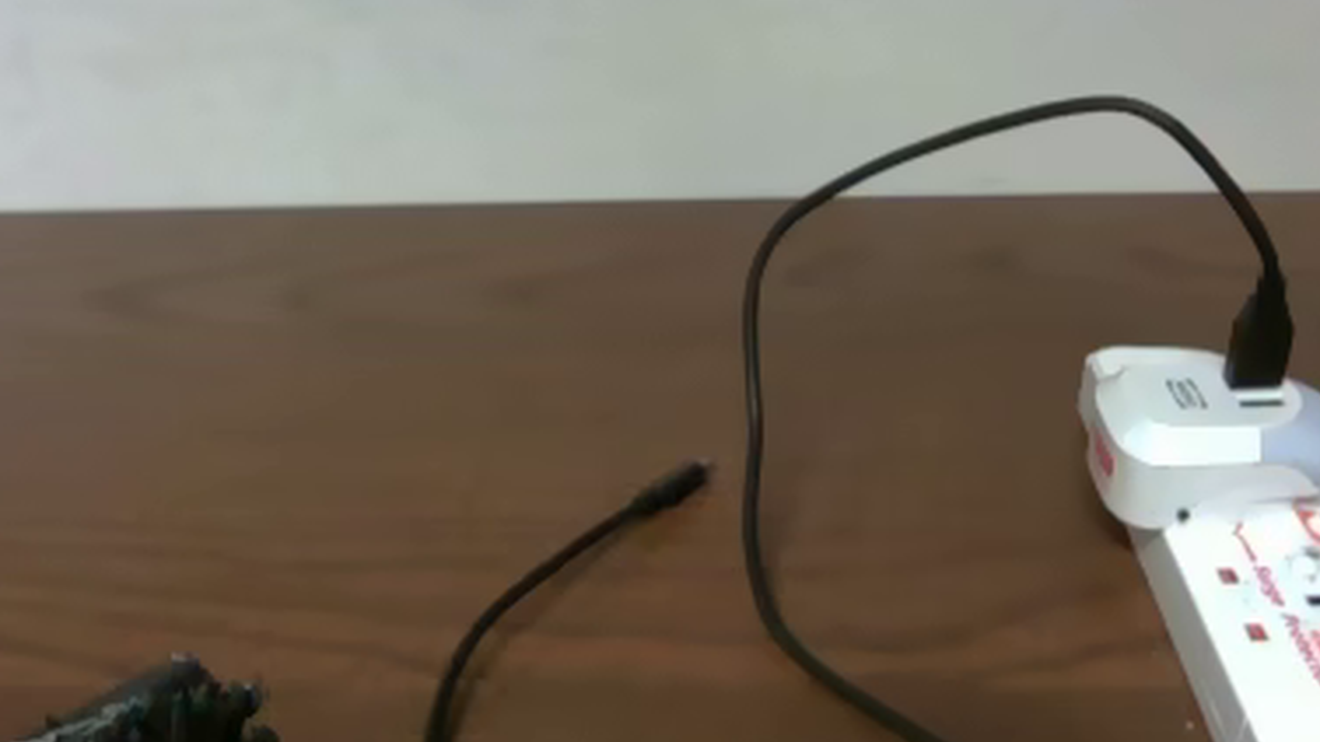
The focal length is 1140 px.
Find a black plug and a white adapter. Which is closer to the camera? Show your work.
Black plug: at (1258, 355), depth ≈ 34.0 cm
White adapter: at (1290, 614), depth ≈ 30.8 cm
Depths: 30.8 < 34.0
Closer to the camera: white adapter
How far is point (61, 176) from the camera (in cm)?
61.8
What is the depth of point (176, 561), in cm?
38.0
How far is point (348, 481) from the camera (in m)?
0.416
